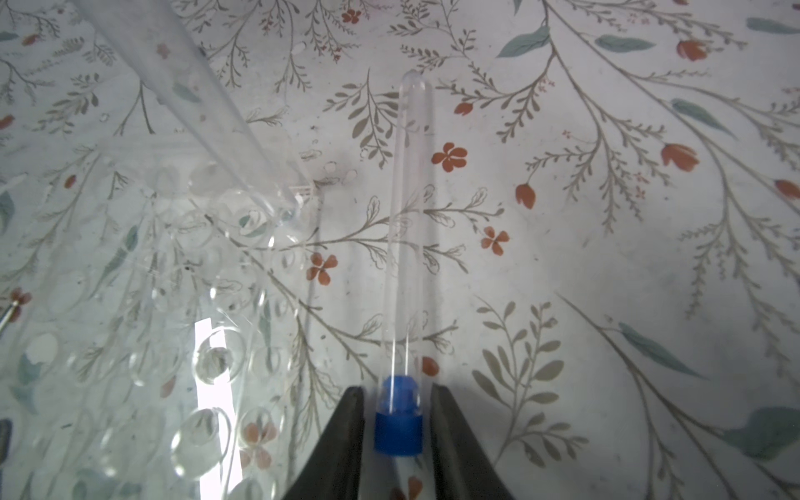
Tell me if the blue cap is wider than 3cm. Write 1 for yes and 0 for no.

0

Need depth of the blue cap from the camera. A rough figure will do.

roughly 9cm

